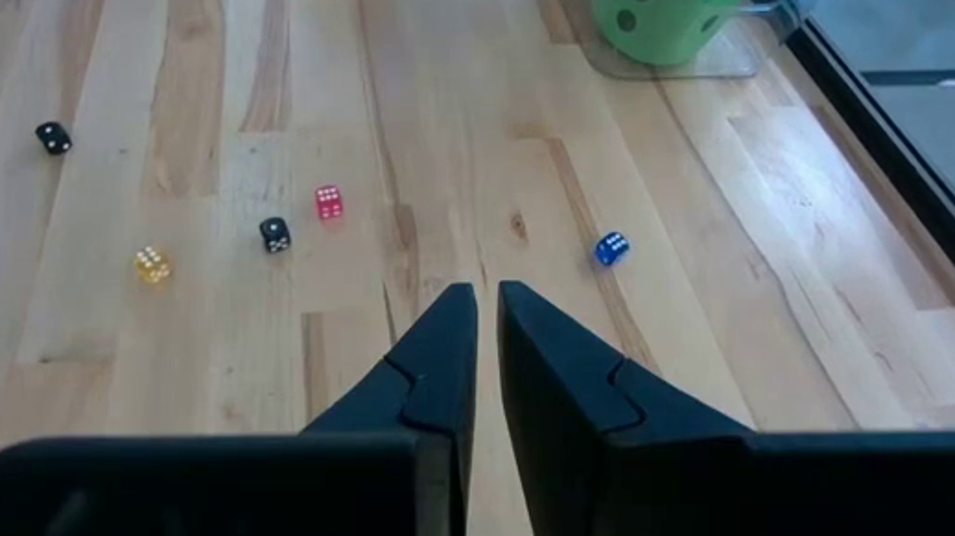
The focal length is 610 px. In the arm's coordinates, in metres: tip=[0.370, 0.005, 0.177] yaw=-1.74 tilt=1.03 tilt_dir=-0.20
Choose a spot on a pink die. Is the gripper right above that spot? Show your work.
Pink die: at (327, 198)
Where the gripper would land: (439, 529)
Error right in the image ≈ -0.066 m
Error up in the image ≈ 0.167 m
Image right, in the arm's axes = (cos(yaw), sin(yaw)) = (cos(-1.74), sin(-1.74)) = (-0.168, -0.986)
Image up, in the arm's axes = (-sin(yaw), cos(yaw)) = (0.986, -0.168)
Move = error right × image right + error up × image up = -0.066 × (-0.168, -0.986) + 0.167 × (0.986, -0.168) = (0.176, 0.037) m
Goal = tip + move = (0.370, 0.005) + (0.176, 0.037) = (0.546, 0.042) m
Length of the move = √(0.176² + 0.037²) = 0.180 m
Lined up (within 0.02 m)? 0.180 ≥ 0.02, so no
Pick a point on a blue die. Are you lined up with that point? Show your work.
Blue die: at (614, 244)
Where the gripper would land: (439, 529)
Error right in the image ≈ 0.098 m
Error up in the image ≈ 0.146 m
Image right, in the arm's axes = (cos(yaw), sin(yaw)) = (cos(-1.74), sin(-1.74)) = (-0.168, -0.986)
Image up, in the arm's axes = (-sin(yaw), cos(yaw)) = (0.986, -0.168)
Move = error right × image right + error up × image up = 0.098 × (-0.168, -0.986) + 0.146 × (0.986, -0.168) = (0.127, -0.121) m
Goal = tip + move = (0.370, 0.005) + (0.127, -0.121) = (0.497, -0.116) m
Length of the move = √(0.127² + (-0.121)²) = 0.175 m
Lined up (within 0.02 m)? 0.175 ≥ 0.02, so no
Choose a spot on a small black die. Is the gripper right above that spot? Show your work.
Small black die: at (52, 135)
Where the gripper would land: (439, 529)
Error right in the image ≈ -0.225 m
Error up in the image ≈ 0.193 m
Image right, in the arm's axes = (cos(yaw), sin(yaw)) = (cos(-1.74), sin(-1.74)) = (-0.168, -0.986)
Image up, in the arm's axes = (-sin(yaw), cos(yaw)) = (0.986, -0.168)
Move = error right × image right + error up × image up = -0.225 × (-0.168, -0.986) + 0.193 × (0.986, -0.168) = (0.228, 0.189) m
Goal = tip + move = (0.370, 0.005) + (0.228, 0.189) = (0.598, 0.194) m
Length of the move = √(0.228² + 0.189²) = 0.296 m
Lined up (within 0.02 m)? 0.296 ≥ 0.02, so no
